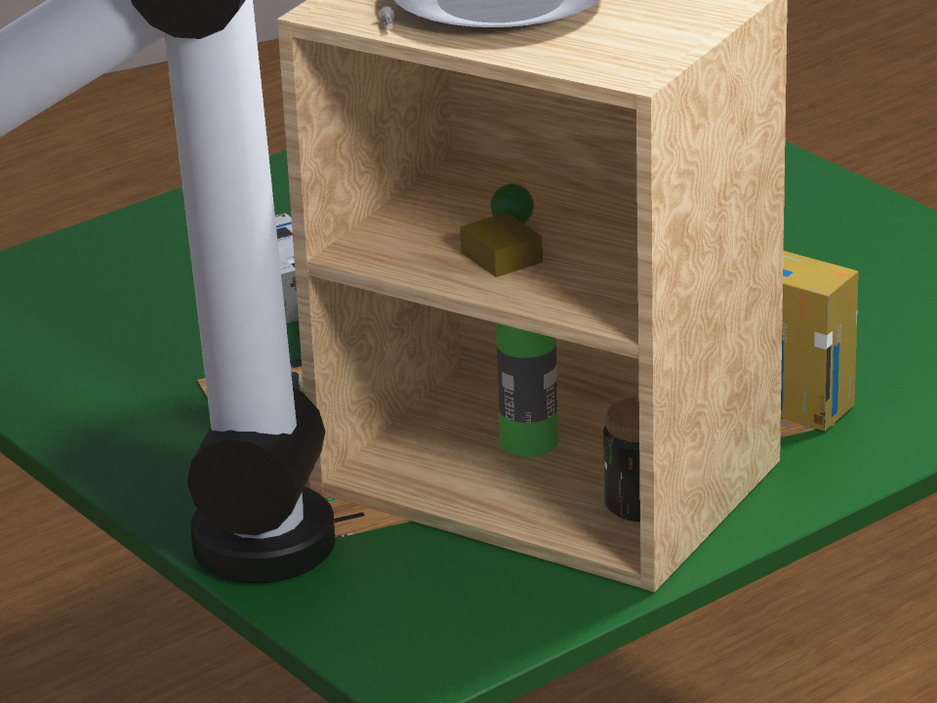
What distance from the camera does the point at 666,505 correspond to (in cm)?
291.5

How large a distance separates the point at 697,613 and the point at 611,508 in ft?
4.910

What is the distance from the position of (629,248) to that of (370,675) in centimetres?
48.9

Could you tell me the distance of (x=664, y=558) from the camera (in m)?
2.940

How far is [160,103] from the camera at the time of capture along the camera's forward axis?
6129 mm

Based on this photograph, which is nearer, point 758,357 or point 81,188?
point 758,357

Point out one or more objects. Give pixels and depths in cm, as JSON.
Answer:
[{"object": "bottle", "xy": [527, 392], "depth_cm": 309.9}, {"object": "block", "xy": [501, 244], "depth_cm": 293.9}]

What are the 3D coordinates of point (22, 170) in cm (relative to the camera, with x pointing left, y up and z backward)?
(84.9, 34.5, -588.0)

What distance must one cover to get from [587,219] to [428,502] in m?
0.322

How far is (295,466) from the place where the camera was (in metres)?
2.931

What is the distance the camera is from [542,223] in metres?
3.038

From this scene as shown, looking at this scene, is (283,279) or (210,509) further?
(283,279)

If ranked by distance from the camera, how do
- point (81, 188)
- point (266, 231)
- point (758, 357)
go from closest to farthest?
point (266, 231)
point (758, 357)
point (81, 188)

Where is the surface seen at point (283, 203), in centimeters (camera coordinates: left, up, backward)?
(22.2, 17.7, -370.2)

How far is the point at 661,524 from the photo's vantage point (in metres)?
2.916

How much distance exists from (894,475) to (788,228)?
55.7cm

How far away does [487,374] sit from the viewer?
129.39 inches

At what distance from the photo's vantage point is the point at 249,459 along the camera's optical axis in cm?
291.6
